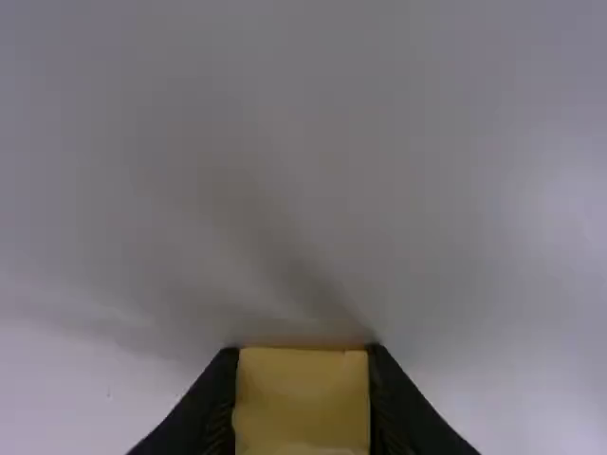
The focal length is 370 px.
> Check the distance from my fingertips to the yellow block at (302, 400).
about 1.1 centimetres
